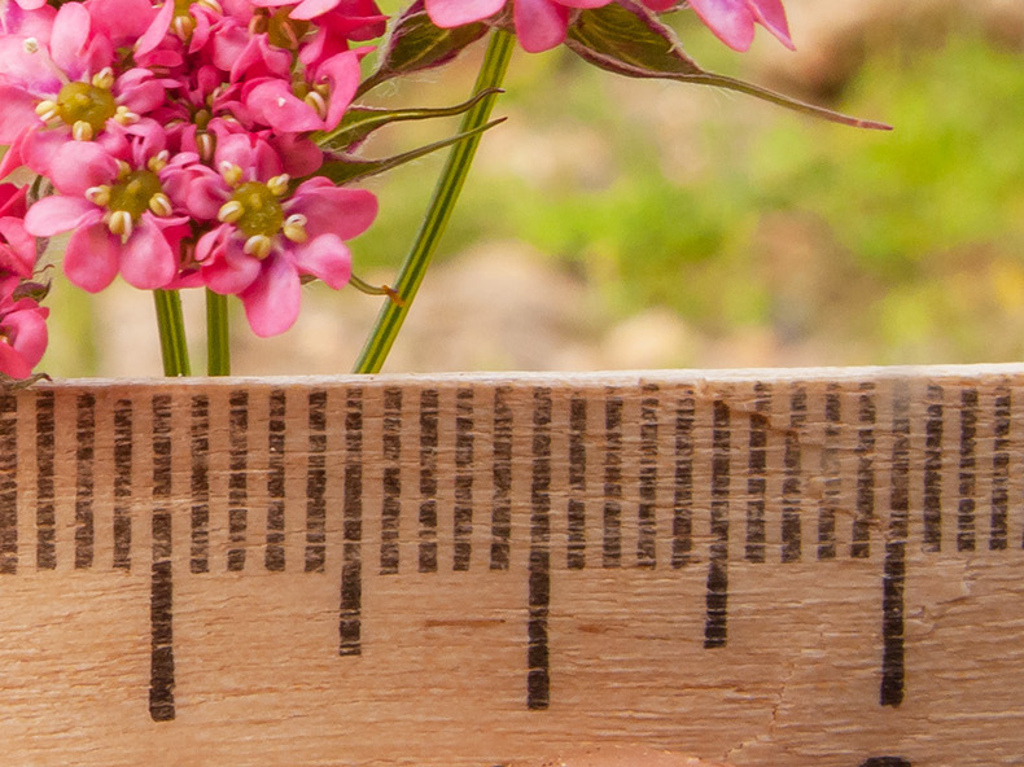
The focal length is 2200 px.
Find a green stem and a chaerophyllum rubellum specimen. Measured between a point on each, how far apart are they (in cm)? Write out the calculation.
Green stem: pixel (438, 206), depth ≈ 6.4 cm
Chaerophyllum rubellum specimen: pixel (163, 64), depth ≈ 5.7 cm
Difference across the image ≈ 0.9 cm
Depth difference = 6.4 - 5.7 = 0.7 cm
Total distance = √(difference across the image² + depth difference²) = √(0.9² + 0.7²) = 1.1 cm
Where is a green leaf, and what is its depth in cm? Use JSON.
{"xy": [668, 58], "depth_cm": 5.8}
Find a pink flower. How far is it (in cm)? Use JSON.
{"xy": [271, 228], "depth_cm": 5.6}
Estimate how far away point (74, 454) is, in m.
0.063
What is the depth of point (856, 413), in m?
0.065
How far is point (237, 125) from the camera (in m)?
0.057
